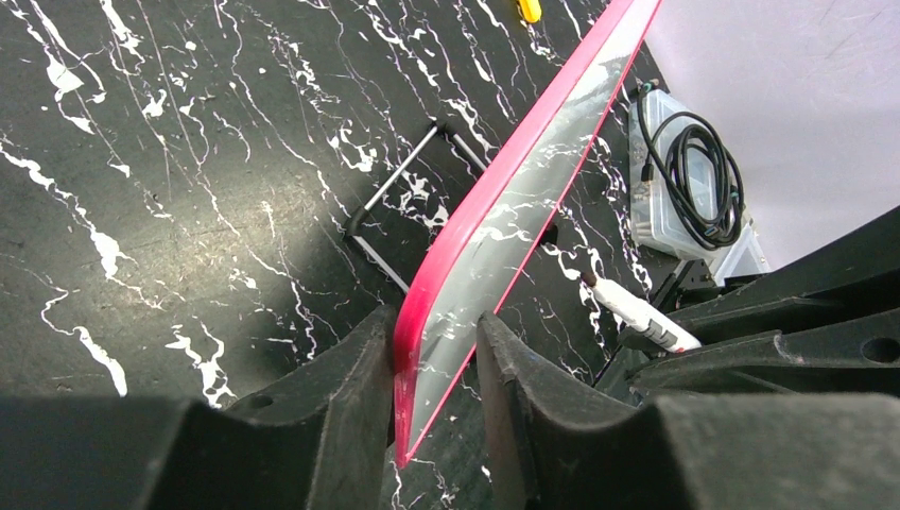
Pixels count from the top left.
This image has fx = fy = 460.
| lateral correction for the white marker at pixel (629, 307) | Right. |
